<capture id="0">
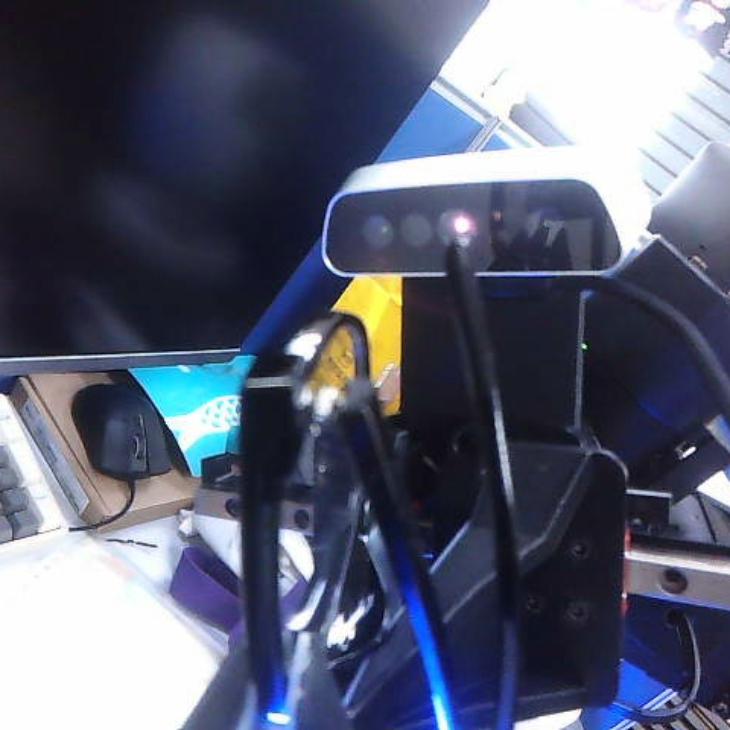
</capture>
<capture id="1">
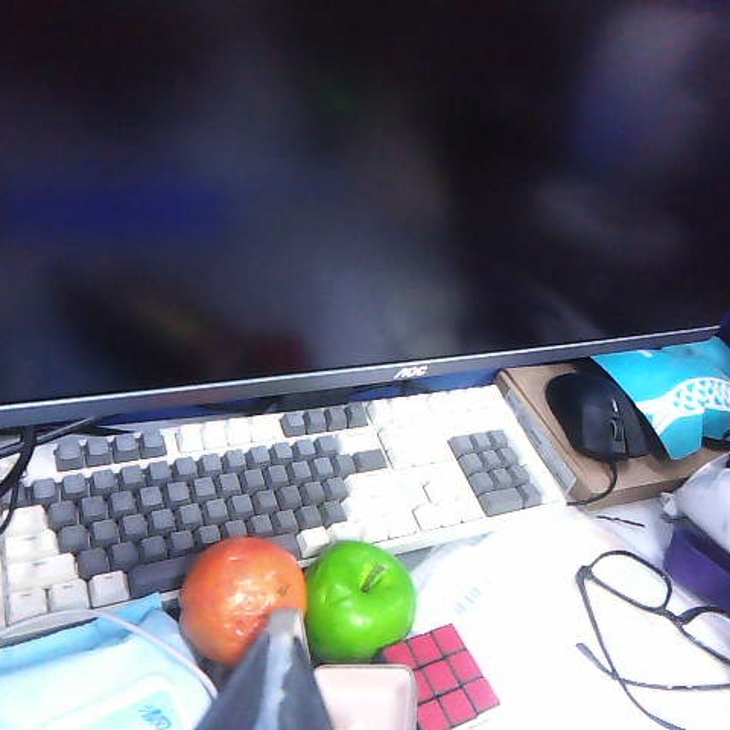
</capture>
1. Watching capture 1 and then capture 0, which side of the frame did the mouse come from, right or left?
right
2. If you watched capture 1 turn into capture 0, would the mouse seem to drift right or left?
left
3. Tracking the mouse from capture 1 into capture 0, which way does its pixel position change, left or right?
left
